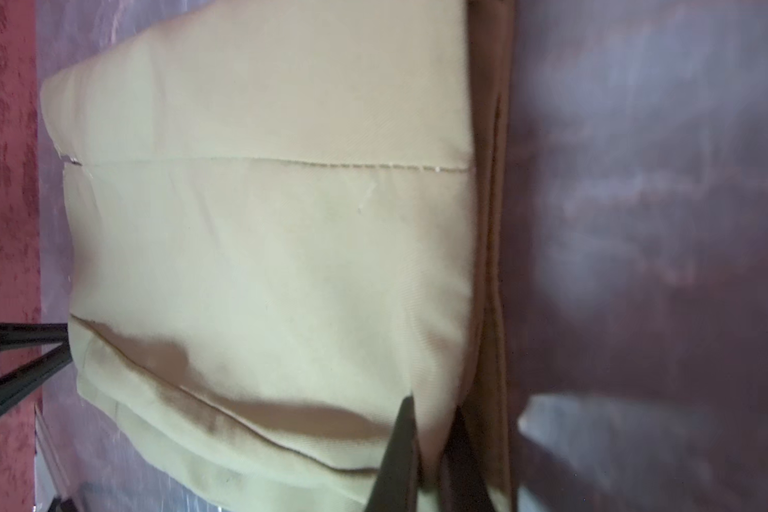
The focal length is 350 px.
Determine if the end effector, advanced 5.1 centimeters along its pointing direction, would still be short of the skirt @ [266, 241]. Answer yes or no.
No.
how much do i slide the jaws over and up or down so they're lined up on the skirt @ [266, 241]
Move the gripper 5.1 centimeters left and 3.3 centimeters up.
